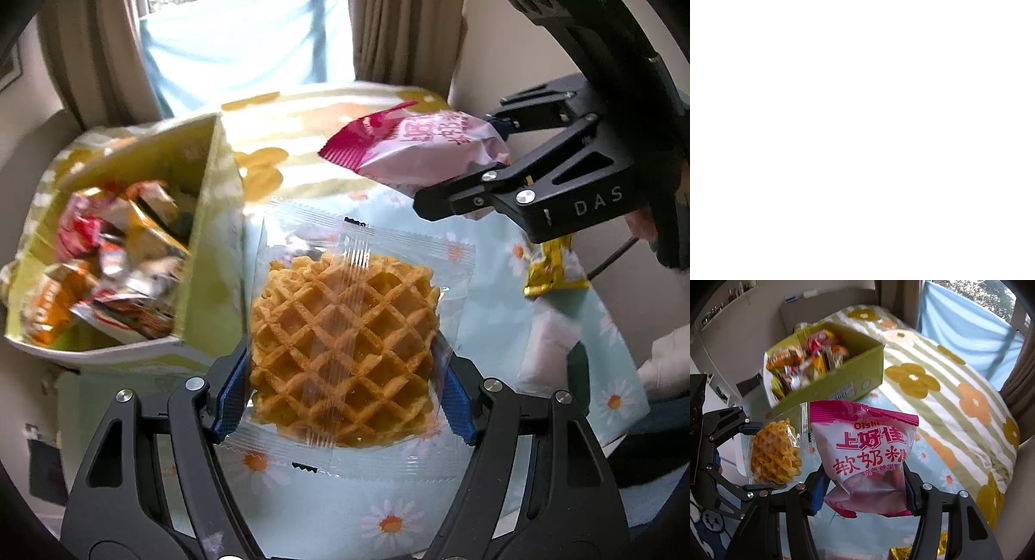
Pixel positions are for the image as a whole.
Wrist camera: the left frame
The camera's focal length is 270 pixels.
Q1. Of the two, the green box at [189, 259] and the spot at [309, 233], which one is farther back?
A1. green box at [189, 259]

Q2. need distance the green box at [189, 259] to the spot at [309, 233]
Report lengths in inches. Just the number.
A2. 3.6

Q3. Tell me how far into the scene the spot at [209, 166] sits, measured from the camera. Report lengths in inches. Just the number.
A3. 7.5

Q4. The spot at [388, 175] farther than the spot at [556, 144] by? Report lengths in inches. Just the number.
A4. 2.1

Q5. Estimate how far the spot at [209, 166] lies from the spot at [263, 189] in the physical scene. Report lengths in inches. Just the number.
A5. 18.1

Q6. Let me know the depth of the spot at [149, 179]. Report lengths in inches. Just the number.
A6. 10.8

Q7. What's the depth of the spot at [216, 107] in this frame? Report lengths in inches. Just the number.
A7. 35.6

